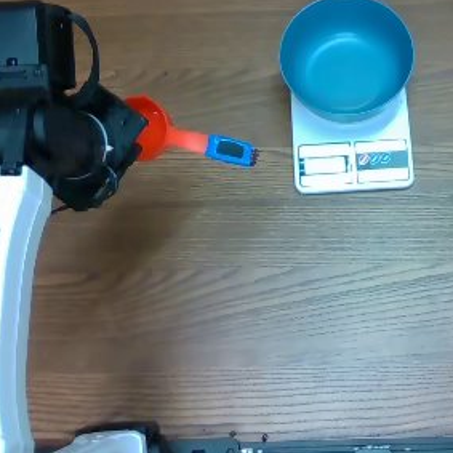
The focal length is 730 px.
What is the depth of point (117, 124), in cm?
64.0
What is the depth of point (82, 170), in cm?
59.7
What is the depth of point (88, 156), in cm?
59.5
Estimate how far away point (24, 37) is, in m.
0.522
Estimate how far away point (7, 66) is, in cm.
52.1
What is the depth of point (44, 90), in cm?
48.8
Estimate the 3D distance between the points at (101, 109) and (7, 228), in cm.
22.2
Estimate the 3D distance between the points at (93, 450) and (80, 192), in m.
0.214
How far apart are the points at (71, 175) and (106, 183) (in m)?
0.055
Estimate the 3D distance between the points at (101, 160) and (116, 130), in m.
0.036
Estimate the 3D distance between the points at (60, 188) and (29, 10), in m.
0.178
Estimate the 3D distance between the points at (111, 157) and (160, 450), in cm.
28.9
